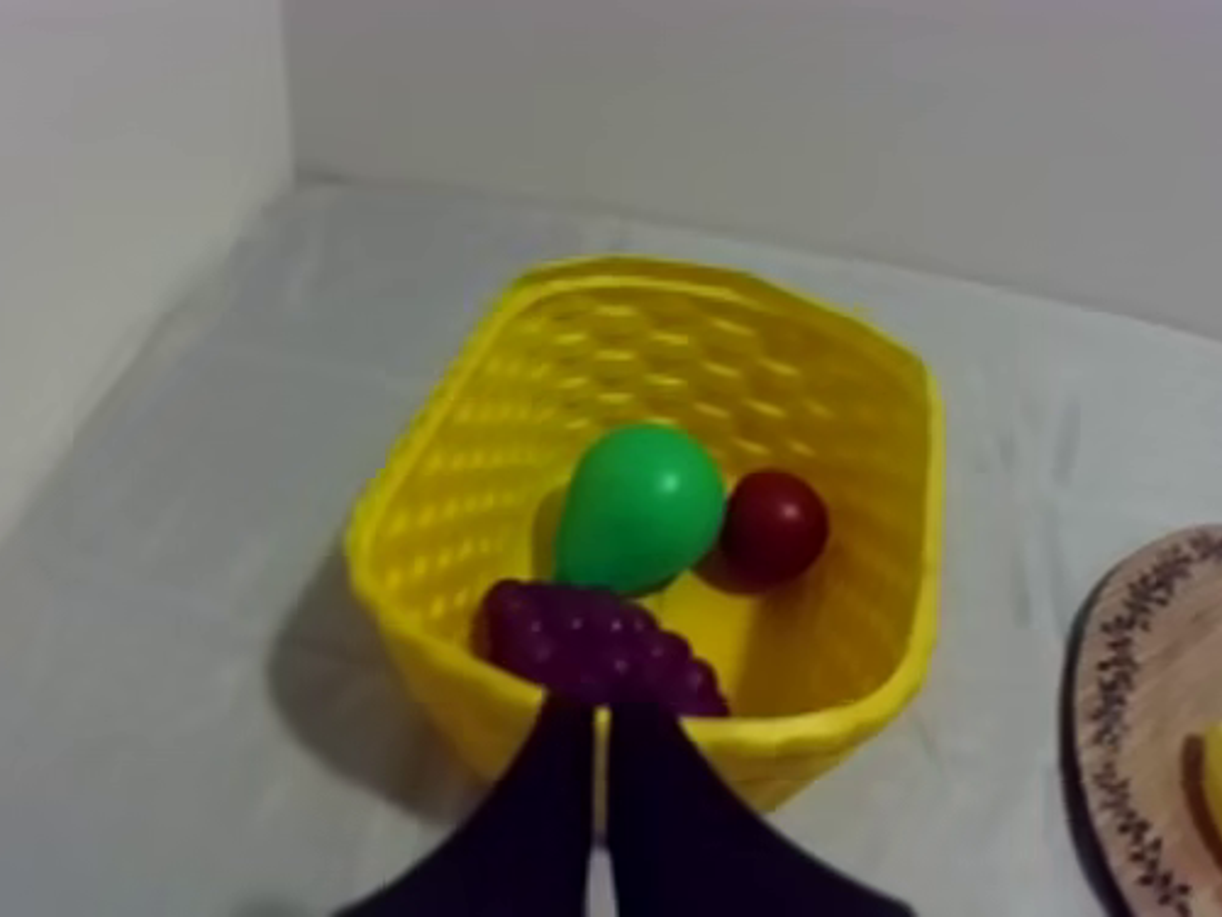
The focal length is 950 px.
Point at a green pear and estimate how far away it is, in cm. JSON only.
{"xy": [640, 506], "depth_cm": 39.8}
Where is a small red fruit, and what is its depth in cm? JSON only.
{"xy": [774, 525], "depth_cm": 40.7}
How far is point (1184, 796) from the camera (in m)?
0.331
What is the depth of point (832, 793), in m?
0.353
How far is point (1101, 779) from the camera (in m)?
0.338
